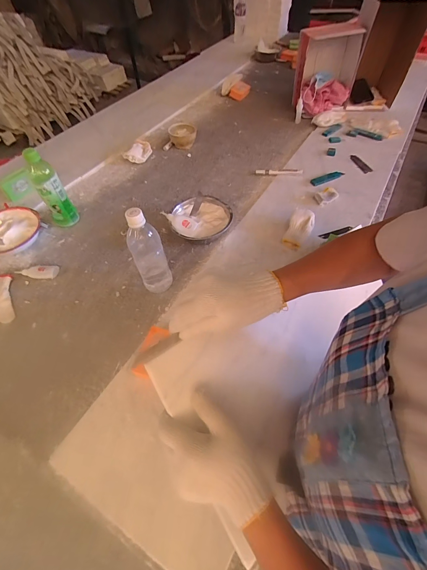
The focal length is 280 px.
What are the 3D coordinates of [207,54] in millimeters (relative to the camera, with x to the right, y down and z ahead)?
(-32, -1291, 1565)

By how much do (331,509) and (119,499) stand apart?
343mm

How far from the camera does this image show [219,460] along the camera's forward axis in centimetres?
30.2

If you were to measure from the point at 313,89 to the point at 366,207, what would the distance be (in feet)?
2.012

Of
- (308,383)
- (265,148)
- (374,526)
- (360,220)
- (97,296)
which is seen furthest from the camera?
(265,148)

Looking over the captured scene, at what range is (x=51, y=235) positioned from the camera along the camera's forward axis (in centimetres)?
74.9

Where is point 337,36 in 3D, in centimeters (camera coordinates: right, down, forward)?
(42.0, -83.8, 94.2)

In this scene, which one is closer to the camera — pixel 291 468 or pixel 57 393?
pixel 291 468

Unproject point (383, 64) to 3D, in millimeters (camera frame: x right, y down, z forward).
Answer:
(663, -860, 1090)

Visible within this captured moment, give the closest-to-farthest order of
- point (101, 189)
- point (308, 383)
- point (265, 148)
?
point (308, 383)
point (101, 189)
point (265, 148)

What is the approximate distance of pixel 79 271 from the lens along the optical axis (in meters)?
0.675

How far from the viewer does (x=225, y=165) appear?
925mm

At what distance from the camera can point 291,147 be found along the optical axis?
981mm

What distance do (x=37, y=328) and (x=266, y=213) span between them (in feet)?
2.044

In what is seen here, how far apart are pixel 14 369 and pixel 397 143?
4.201 ft

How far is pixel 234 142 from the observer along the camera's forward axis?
39.85 inches

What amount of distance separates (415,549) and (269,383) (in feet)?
0.931

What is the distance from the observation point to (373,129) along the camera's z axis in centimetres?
100.5

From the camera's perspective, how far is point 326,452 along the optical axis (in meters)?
0.221

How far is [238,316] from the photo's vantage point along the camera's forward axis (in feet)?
1.084

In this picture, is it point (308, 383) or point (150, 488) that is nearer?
point (150, 488)

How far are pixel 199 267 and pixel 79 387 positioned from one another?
13.84 inches

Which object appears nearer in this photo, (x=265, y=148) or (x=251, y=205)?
(x=251, y=205)
